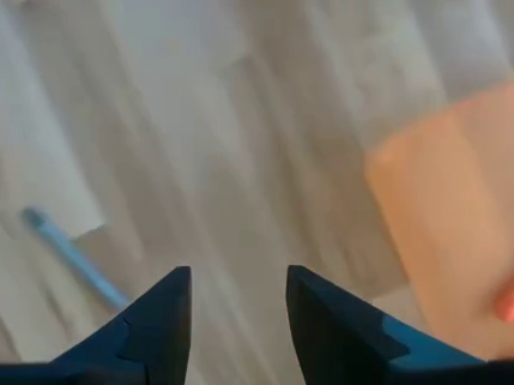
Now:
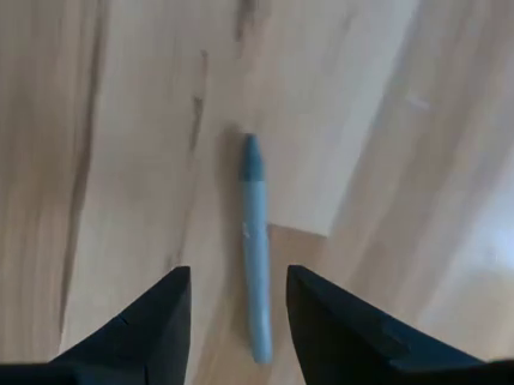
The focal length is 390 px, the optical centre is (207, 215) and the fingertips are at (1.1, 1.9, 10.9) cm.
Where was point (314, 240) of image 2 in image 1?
[99, 231]
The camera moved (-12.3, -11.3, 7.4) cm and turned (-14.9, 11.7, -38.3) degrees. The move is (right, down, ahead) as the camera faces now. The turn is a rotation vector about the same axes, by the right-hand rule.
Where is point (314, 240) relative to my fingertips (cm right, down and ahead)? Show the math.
In image 1: (99, 231)
Lens distortion: small
Corrected for the turn = (99, 231) rotated by (14.9, -11.7, 38.3) degrees = (56, 24)
Parallax in x = 56 − 314 = -258 px
Pixels from centre = 56 − 207 = -151 px
Depth = (focal length × move right − pixels from centre × move ahead) ÷ parallax = (390 × (-12.3) − (-151) × 7.4) ÷ (-258) = (-4797 − (-1117.4)) ÷ (-258) = -3679.6 ÷ (-258) = 14.3 cm
Right of the camera = (x − centre x) × depth ÷ focal length = (314 − 207) × 14.3 ÷ 390 = 3.9 cm
Down from the camera = (y − centre y) × depth ÷ focal length = (240 − 215) × 14.3 ÷ 390 = 0.9 cm
Offset = (right, down, depth) − fingertips = (3.9, 0.9, 14.3) − (1.1, 1.9, 10.9) = (2.8, -1.0, 3.4) cm
Between the fingers? no
